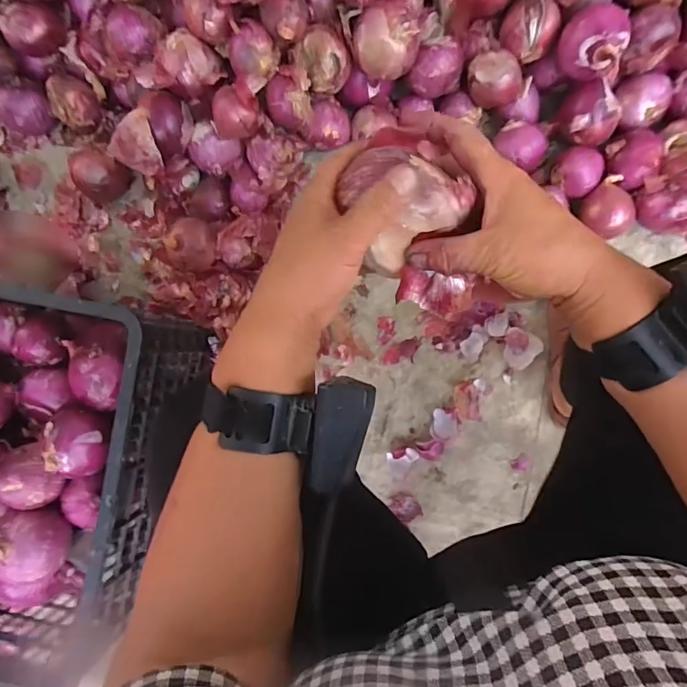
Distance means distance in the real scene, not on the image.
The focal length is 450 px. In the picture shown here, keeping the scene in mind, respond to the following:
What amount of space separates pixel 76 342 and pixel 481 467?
0.644 meters

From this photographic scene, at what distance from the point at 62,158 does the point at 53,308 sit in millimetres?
441

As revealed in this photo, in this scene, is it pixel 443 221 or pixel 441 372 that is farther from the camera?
pixel 441 372

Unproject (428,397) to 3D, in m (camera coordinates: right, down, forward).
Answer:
(0.149, 0.094, 0.784)

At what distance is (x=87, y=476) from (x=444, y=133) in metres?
0.563

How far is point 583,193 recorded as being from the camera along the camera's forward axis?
69.9 cm

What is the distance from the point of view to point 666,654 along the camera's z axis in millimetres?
194

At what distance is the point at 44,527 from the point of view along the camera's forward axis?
558mm

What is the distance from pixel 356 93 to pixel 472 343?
453 mm

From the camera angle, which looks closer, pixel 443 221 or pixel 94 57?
pixel 443 221

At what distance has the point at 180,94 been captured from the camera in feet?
2.285

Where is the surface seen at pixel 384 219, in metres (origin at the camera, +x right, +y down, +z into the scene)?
(0.023, -0.070, 0.257)

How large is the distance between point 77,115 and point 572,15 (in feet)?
2.595

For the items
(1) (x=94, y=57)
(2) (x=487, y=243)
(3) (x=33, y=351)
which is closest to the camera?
(2) (x=487, y=243)

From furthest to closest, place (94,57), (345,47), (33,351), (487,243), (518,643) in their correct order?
(94,57), (345,47), (33,351), (487,243), (518,643)

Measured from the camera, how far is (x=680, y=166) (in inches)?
26.61

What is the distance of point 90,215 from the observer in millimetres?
844

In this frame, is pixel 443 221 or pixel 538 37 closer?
pixel 443 221

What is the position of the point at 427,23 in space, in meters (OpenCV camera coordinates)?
(0.133, -0.503, 0.707)

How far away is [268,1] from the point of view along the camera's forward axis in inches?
24.06

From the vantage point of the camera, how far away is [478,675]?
23.0cm

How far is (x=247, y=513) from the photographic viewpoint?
0.860ft

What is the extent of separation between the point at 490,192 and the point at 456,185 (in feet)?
0.071
